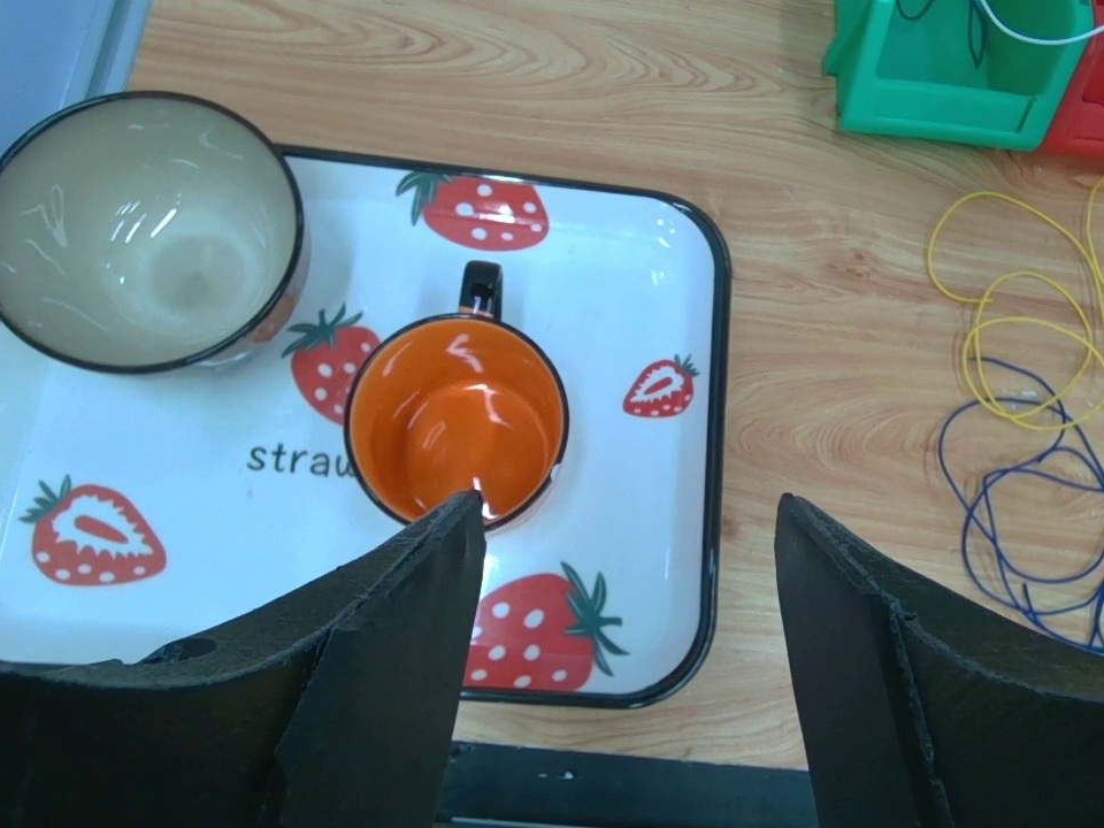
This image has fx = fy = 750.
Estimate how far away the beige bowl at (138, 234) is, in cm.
33.3
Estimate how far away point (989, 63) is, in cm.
46.4
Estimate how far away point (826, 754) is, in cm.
11.1
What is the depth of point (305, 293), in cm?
38.4
